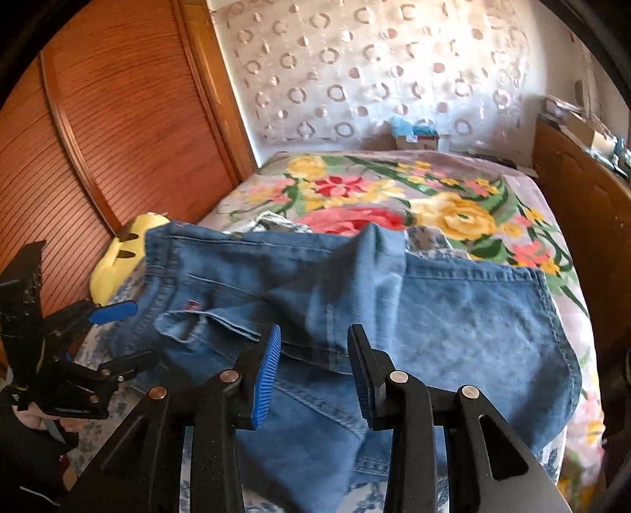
I'm trying to figure out if point [304, 85] or point [169, 210] is closer to the camera. Which?
Point [169, 210]
More than 300 centimetres between the camera and point [348, 135]?
No
How much distance separates the camera from point [427, 96]? Measure in cm. Write numbers in words.
One hundred thirty-two centimetres
